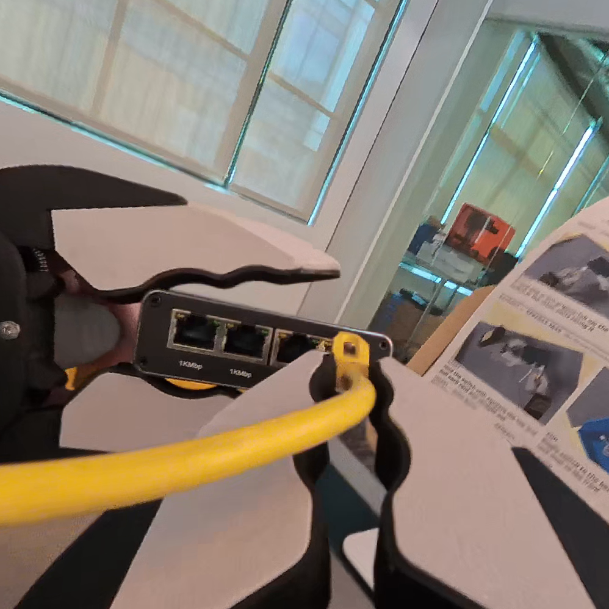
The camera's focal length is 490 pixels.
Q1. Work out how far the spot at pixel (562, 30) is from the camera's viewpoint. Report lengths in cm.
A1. 302.1 centimetres

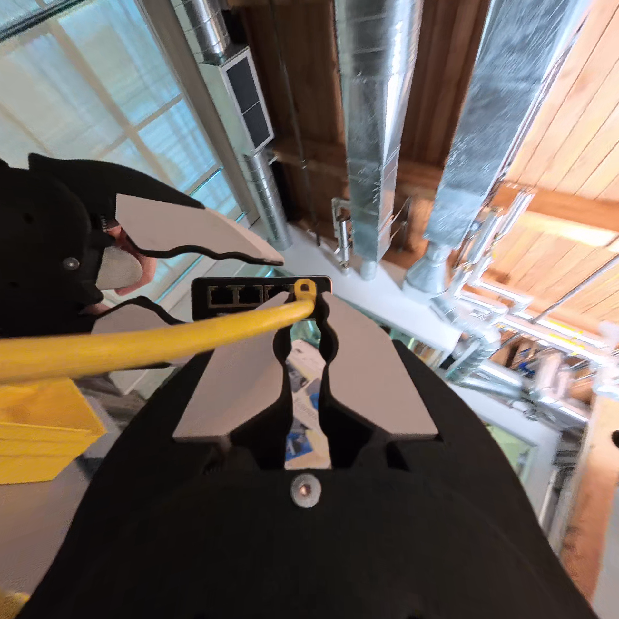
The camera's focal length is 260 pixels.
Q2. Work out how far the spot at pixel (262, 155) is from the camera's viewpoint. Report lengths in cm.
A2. 271.3 centimetres

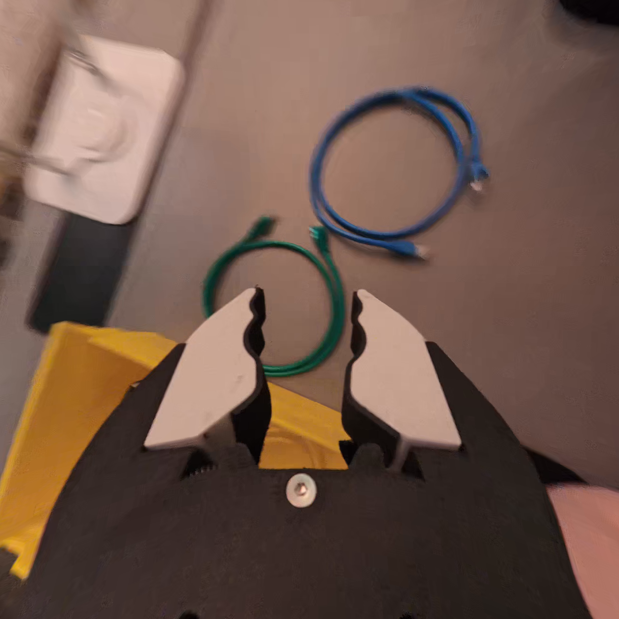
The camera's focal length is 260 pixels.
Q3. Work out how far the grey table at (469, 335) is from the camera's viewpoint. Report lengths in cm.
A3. 26.4 centimetres

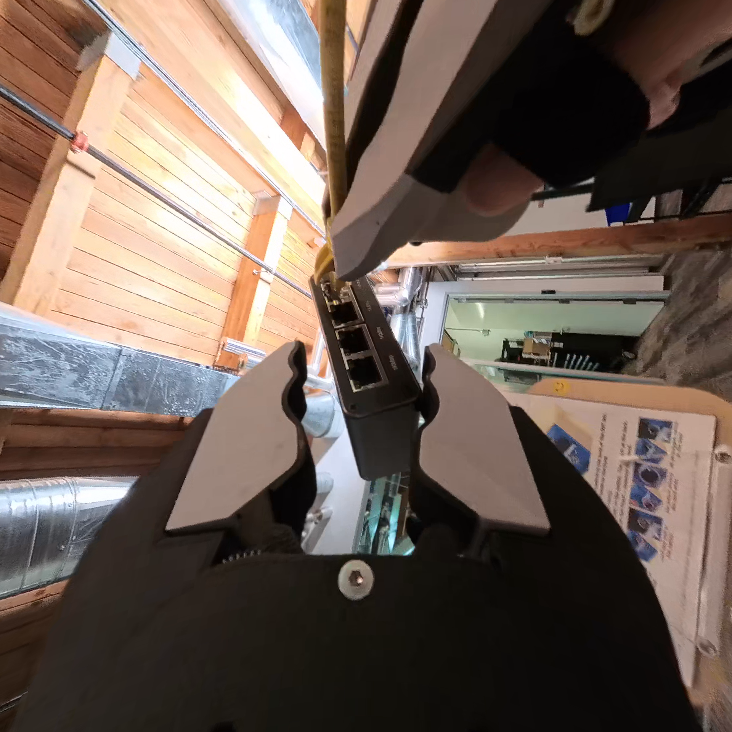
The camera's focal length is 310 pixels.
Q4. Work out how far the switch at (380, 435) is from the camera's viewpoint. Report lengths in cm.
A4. 10.9 centimetres

